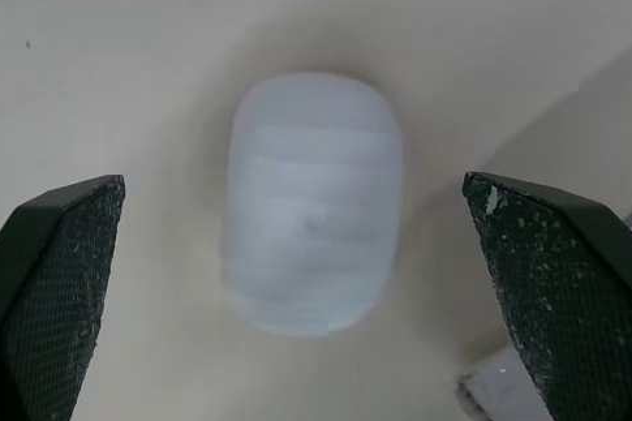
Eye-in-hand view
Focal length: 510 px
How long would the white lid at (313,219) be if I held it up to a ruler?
~6.2 centimetres.
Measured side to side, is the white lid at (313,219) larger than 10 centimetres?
No.
